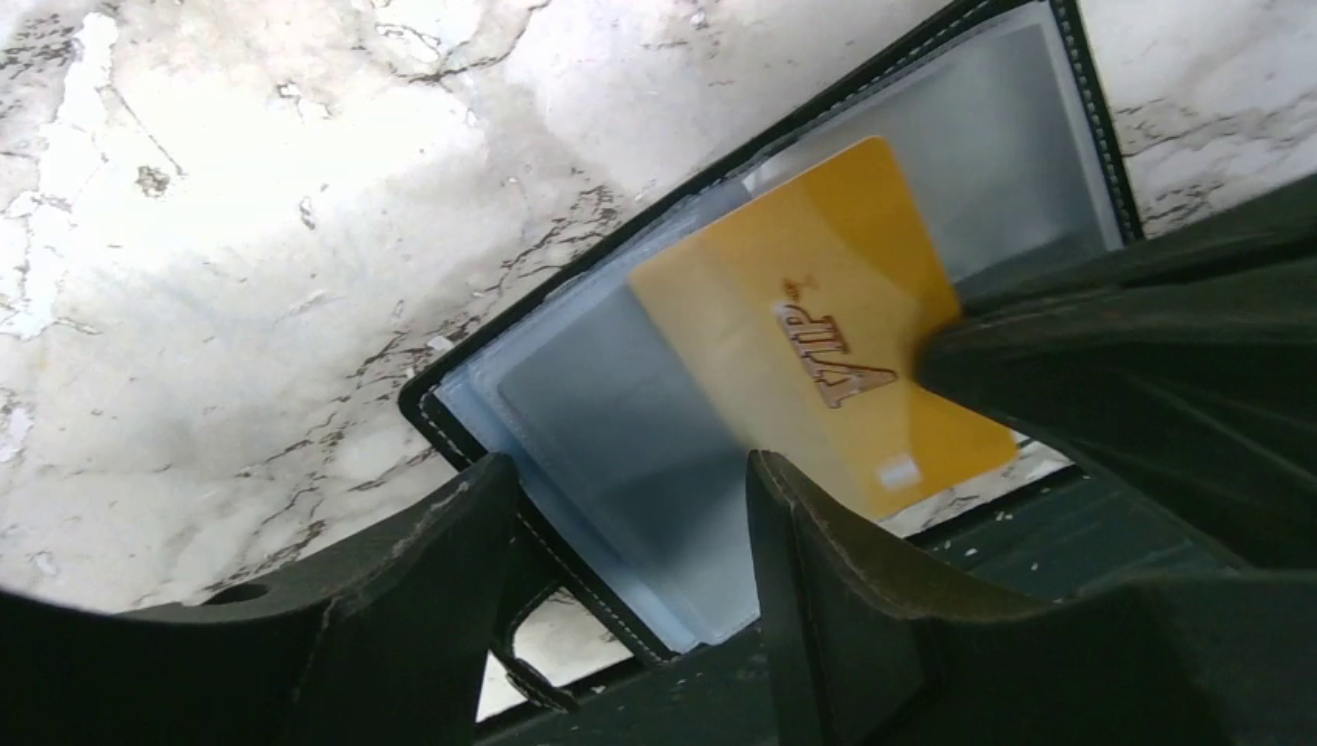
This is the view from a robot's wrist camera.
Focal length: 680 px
<question>would the tan-gold credit card at <797, 296> be more than 3 centimetres across</question>
<answer>Yes.</answer>
